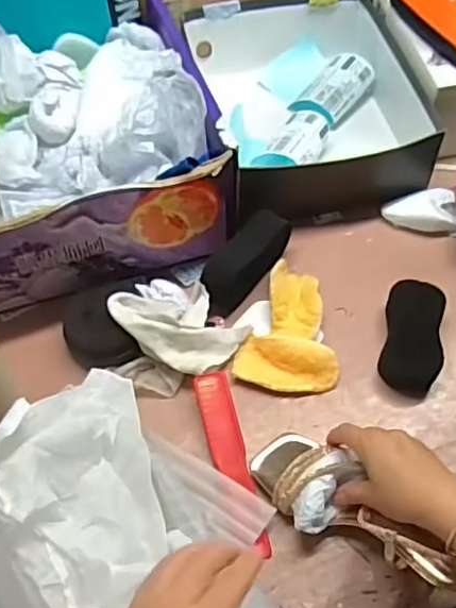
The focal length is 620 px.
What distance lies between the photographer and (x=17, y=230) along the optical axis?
24.62 inches

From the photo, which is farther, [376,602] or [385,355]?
[385,355]

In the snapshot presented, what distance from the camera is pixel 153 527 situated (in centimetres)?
47.6

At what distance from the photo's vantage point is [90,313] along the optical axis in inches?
26.24

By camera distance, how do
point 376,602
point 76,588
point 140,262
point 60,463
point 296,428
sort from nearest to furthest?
point 76,588 < point 60,463 < point 376,602 < point 296,428 < point 140,262

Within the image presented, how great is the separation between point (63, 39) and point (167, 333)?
1.312ft

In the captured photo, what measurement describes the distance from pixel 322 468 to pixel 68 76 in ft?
1.753

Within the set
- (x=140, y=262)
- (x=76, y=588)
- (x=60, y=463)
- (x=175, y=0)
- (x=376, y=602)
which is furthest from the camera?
(x=175, y=0)

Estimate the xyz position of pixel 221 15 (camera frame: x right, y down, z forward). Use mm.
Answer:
(-7, -379, 901)

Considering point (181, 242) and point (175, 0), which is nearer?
point (181, 242)

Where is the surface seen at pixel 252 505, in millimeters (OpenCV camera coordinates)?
(23, 190, 562)

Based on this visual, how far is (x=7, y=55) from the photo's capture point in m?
0.753

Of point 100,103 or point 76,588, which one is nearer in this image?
point 76,588

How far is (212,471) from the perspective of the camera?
0.574 m

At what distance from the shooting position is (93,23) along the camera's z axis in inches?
31.67

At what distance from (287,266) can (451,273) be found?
0.198m

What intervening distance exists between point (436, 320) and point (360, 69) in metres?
0.402

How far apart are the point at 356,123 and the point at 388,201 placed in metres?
0.139

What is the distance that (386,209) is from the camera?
0.774 meters

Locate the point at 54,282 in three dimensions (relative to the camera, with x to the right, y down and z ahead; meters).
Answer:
(-0.190, -0.020, 0.705)

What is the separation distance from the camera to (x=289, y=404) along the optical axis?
2.103ft

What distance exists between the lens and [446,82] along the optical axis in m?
0.772

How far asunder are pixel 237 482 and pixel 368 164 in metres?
0.426
